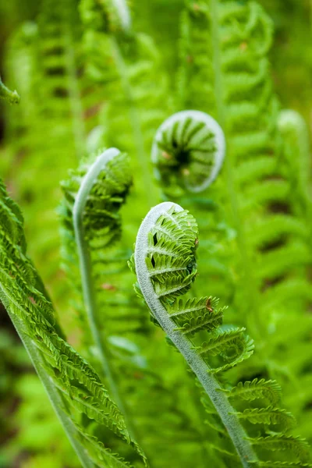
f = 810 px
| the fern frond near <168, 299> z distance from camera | 33.9 centimetres |
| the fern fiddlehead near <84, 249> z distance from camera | 41.6 centimetres |
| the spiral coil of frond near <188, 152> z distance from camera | 44.1 centimetres |
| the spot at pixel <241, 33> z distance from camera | 54.3 centimetres |
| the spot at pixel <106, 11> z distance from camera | 54.0 centimetres |
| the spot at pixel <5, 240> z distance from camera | 34.6 centimetres |
